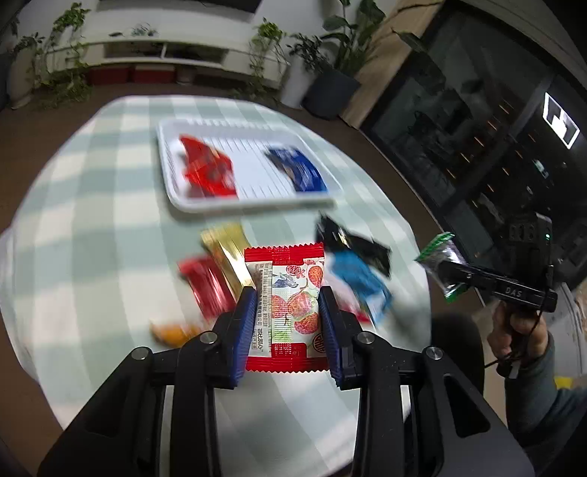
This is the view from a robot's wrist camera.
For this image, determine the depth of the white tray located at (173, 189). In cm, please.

Close to 24.9 centimetres.

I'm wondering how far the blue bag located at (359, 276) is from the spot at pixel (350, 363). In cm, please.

Close to 24.2 centimetres.

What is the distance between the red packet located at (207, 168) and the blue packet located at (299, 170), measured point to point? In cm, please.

Close to 17.1 centimetres.

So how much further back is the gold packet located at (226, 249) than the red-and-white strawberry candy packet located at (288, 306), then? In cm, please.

Estimated 14.3 centimetres.

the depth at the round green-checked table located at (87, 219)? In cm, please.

20.4 centimetres or so.

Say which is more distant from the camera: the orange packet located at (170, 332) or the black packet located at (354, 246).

The black packet is deeper.

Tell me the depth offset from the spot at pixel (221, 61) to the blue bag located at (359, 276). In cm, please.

Something like -122.7 centimetres.

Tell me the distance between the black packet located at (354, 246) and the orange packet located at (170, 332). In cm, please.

roughly 27.9 centimetres

